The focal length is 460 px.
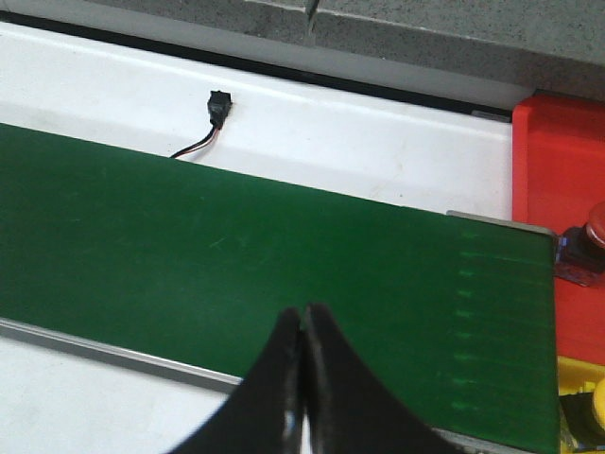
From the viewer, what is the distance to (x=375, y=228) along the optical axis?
0.325m

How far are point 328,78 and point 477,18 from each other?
0.151 meters

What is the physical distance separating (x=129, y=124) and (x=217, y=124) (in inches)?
3.42

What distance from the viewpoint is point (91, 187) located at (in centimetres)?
34.0

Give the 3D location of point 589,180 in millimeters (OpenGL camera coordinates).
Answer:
(258, 34, -426)

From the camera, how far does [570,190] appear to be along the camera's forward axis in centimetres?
42.0

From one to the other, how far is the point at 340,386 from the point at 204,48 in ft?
1.565

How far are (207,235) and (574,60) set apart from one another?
1.051 ft

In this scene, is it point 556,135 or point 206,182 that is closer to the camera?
point 206,182

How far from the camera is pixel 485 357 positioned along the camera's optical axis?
0.282m

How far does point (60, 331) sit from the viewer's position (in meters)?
0.291

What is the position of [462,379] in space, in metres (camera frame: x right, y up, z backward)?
(0.093, -0.096, -0.275)

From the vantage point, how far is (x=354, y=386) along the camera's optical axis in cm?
7.7

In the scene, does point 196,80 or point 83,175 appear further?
point 196,80

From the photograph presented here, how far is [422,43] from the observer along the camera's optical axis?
39.8 centimetres

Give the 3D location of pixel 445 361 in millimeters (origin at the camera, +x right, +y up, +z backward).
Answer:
(84, -87, -281)

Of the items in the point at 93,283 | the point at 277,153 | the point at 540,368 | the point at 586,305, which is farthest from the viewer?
the point at 277,153

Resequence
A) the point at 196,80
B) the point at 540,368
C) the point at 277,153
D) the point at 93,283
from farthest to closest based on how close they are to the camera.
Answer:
1. the point at 196,80
2. the point at 277,153
3. the point at 93,283
4. the point at 540,368

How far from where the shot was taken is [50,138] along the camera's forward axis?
360mm

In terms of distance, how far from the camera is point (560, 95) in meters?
0.421

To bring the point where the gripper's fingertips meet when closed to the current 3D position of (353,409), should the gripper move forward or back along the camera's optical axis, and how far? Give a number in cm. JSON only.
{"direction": "back", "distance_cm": 4.7}

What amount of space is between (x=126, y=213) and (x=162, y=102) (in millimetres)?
179

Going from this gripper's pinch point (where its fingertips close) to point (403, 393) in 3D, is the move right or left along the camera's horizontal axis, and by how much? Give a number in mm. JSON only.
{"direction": "right", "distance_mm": 56}

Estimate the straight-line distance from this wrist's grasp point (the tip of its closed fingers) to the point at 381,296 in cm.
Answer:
19.1

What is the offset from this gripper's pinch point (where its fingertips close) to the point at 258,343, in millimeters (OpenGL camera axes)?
(-30, -46, -169)

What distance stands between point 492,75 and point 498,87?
0.034 m

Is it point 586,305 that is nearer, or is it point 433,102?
point 586,305
